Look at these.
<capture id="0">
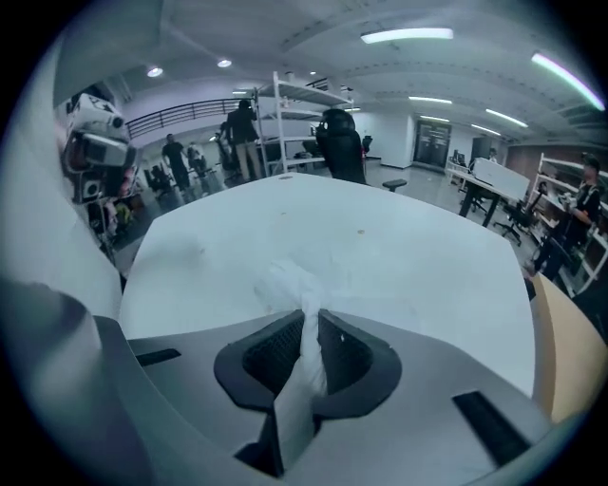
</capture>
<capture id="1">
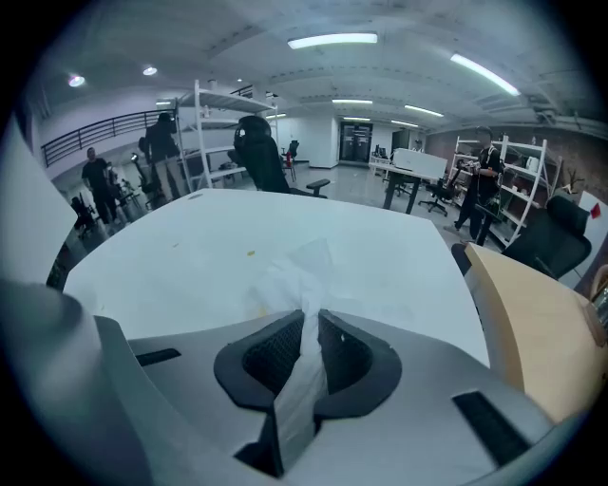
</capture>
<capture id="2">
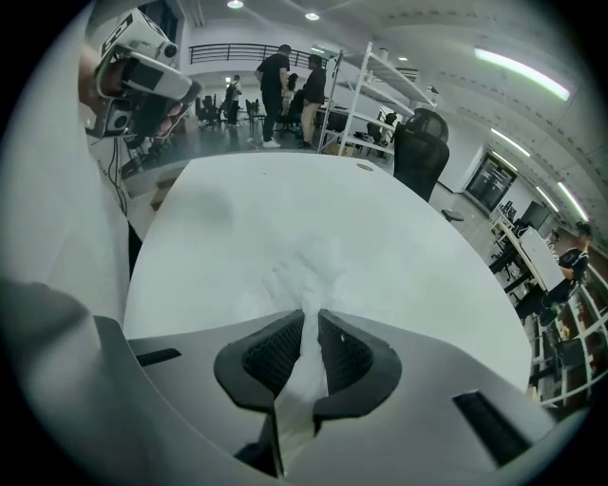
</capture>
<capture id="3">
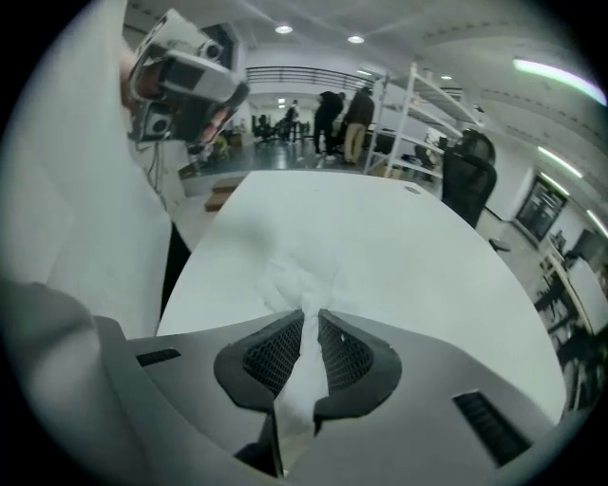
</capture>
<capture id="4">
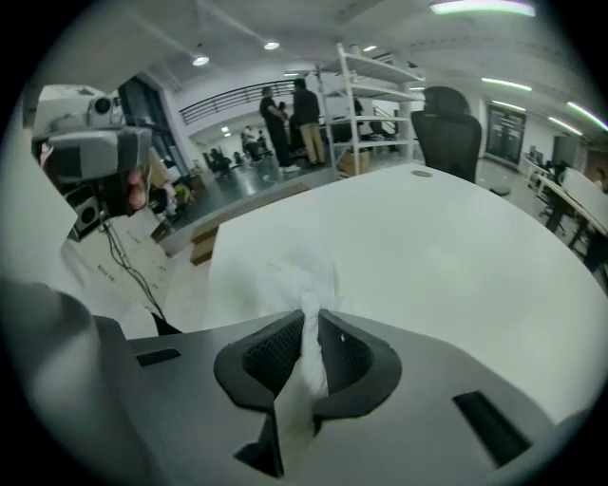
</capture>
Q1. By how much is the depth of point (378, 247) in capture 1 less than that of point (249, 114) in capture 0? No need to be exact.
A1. 164 cm

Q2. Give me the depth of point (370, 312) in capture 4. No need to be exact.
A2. 11 cm

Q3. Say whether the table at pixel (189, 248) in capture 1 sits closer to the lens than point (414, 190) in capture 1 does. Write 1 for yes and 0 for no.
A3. 1

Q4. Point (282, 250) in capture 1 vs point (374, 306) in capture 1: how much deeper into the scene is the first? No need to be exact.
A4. 7 cm

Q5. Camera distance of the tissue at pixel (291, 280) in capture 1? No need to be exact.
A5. 13 cm

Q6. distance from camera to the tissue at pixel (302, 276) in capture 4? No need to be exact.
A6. 13 cm

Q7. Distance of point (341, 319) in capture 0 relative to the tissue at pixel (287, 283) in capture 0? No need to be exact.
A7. 6 cm

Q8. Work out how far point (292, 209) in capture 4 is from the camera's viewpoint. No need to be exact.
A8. 27 cm

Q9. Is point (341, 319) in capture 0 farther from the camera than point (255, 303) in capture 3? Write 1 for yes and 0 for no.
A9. 0

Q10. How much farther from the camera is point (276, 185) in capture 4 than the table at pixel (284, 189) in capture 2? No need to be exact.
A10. 209 cm

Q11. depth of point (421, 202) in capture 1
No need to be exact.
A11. 262 cm

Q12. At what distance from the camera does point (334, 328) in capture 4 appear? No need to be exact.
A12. 9 cm

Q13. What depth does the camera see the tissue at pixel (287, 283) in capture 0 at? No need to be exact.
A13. 13 cm

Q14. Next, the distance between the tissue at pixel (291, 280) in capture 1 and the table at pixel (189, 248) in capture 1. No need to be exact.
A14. 18 cm

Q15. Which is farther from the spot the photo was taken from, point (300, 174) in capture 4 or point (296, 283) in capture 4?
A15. Point (300, 174) in capture 4

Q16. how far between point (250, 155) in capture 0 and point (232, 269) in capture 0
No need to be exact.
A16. 281 cm

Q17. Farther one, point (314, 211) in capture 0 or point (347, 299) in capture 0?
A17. Point (314, 211) in capture 0

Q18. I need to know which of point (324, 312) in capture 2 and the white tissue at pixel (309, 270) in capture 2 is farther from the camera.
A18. The white tissue at pixel (309, 270) in capture 2

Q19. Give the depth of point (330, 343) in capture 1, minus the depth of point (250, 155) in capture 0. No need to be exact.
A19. -215 cm

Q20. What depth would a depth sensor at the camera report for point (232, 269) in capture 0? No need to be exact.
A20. 16 cm

